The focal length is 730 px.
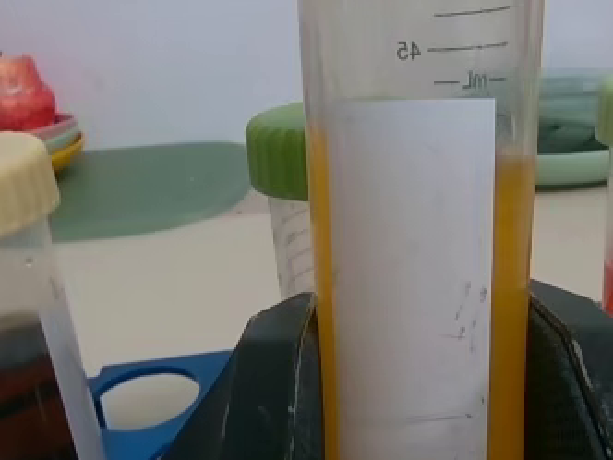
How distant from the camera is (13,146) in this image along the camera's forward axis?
14.9 centimetres

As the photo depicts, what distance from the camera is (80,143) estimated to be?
590 millimetres

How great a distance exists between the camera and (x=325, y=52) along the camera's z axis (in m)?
0.082

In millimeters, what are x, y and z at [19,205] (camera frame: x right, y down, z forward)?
(-54, -5, 142)

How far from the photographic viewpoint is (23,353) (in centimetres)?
14.6

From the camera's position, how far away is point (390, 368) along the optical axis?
3.22 inches

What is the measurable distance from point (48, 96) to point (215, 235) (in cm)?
24.7

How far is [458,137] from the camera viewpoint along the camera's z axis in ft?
0.252

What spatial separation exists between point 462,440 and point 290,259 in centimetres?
8.8

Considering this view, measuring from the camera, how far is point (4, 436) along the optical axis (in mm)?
147

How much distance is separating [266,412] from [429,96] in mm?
36

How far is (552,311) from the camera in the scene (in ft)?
0.274

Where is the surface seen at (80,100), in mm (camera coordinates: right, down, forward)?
(-192, -111, 639)

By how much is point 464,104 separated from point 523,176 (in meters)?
0.012

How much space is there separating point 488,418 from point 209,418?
3.2 cm

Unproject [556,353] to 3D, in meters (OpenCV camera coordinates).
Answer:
(0.027, 0.013, 0.077)

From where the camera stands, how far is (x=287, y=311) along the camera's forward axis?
0.303 ft
